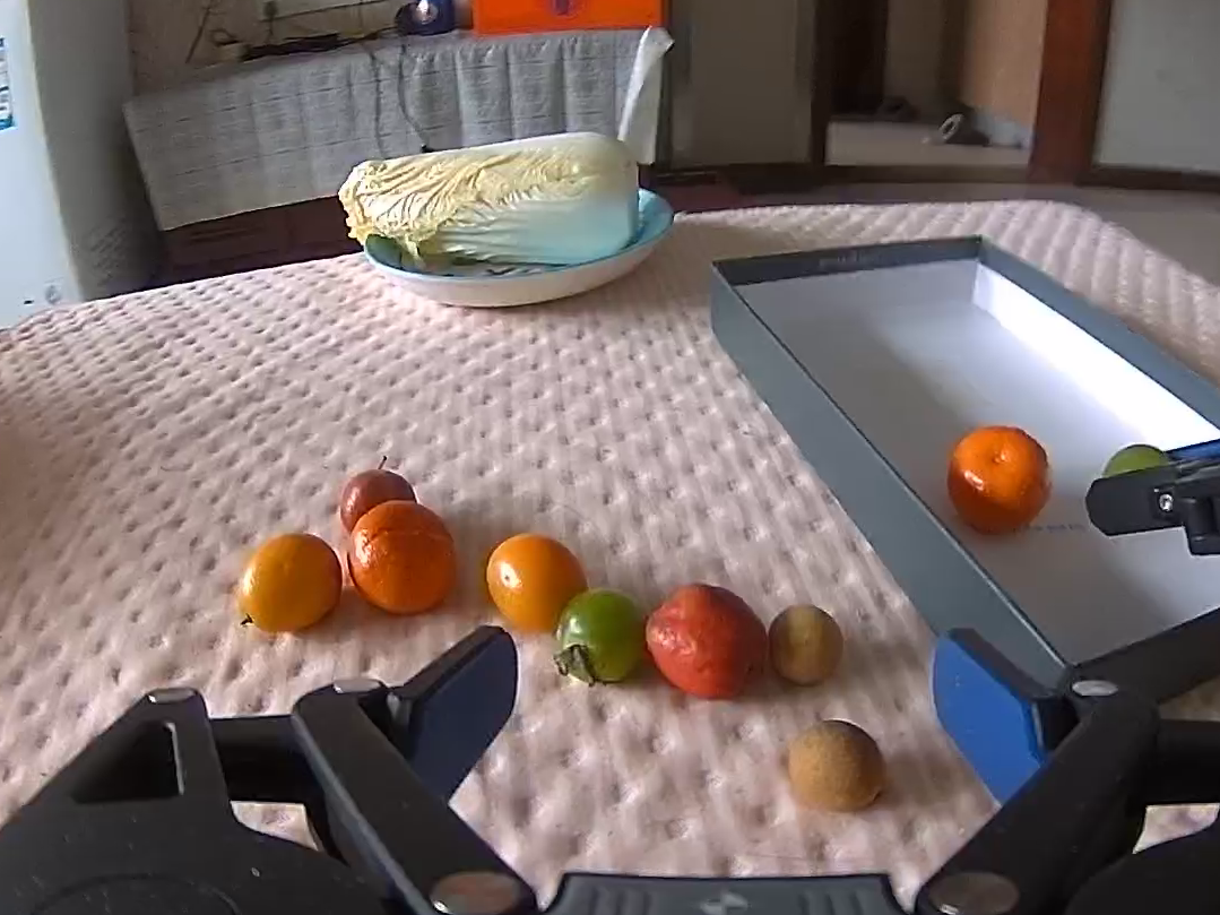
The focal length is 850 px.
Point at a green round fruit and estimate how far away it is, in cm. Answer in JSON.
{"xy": [600, 642], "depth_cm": 24.1}
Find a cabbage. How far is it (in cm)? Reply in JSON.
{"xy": [556, 198], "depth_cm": 48.7}
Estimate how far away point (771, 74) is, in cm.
213.9
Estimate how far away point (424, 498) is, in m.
0.329
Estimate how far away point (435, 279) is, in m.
0.448
